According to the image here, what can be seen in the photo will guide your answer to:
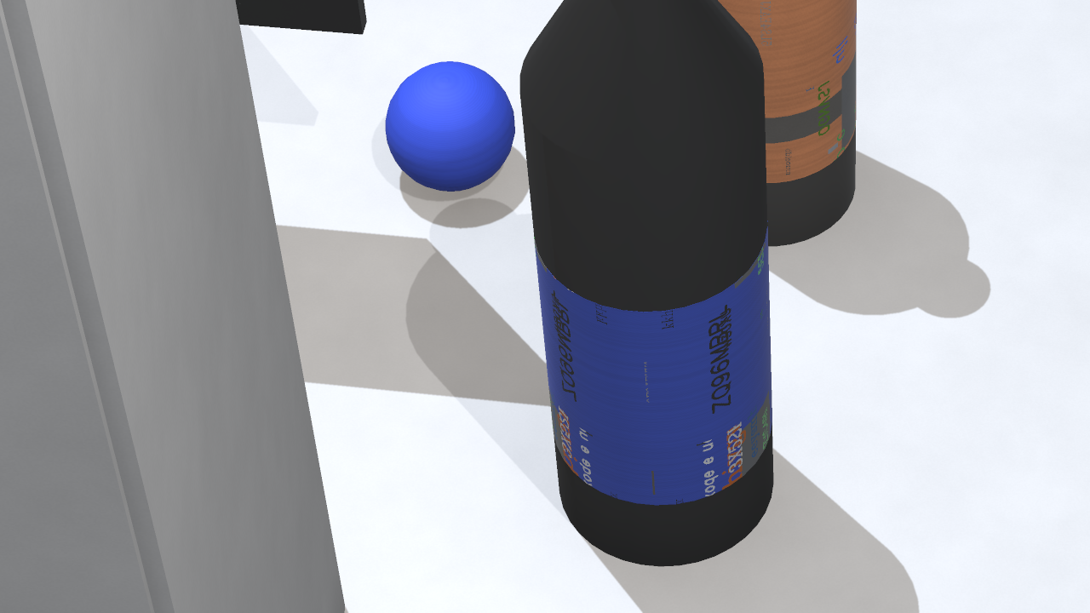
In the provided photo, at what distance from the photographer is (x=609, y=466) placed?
4.399ft

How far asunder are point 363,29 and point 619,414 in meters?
0.224

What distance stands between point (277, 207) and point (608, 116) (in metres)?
0.354

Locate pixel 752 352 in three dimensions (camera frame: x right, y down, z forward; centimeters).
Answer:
(7.9, 1.8, 131.1)

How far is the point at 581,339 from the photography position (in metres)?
1.291

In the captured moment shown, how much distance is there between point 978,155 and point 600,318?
12.10 inches

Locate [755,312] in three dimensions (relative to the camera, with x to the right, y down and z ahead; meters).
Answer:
(0.080, 0.002, 1.299)

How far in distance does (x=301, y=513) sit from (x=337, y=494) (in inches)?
6.36

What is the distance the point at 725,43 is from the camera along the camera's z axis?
1212 millimetres

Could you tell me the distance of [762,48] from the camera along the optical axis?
140.2cm

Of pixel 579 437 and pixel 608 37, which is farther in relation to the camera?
pixel 579 437

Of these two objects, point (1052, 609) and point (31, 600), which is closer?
point (31, 600)

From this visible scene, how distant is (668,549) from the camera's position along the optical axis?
54.03 inches

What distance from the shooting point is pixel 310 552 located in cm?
127.5

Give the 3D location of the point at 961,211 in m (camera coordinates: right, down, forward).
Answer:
(0.182, -0.041, 1.498)

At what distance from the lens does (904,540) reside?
1382 millimetres

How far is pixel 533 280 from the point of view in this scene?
1.487 metres

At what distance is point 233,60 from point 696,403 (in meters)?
0.272

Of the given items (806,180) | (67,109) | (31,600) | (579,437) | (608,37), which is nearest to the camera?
(67,109)

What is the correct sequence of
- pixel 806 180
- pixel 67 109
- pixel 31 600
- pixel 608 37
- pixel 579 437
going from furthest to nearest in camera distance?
pixel 806 180 > pixel 579 437 > pixel 608 37 > pixel 31 600 > pixel 67 109

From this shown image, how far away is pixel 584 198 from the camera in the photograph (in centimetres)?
122.8

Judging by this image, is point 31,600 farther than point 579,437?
No
